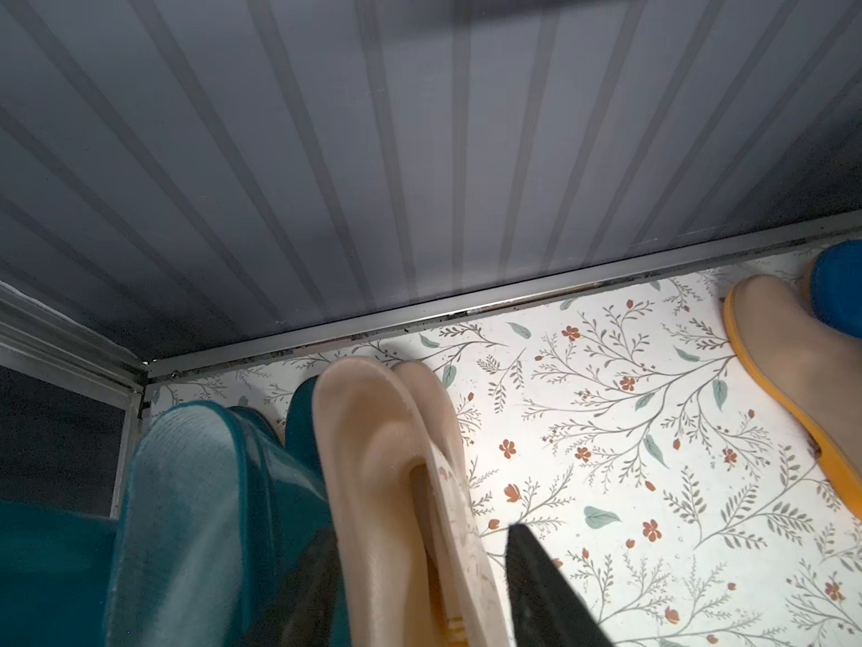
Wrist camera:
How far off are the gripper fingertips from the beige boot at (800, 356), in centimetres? 43.6
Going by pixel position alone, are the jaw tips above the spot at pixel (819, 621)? yes
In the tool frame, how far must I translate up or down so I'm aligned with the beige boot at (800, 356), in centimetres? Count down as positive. 8.7
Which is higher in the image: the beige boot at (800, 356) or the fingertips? the beige boot at (800, 356)
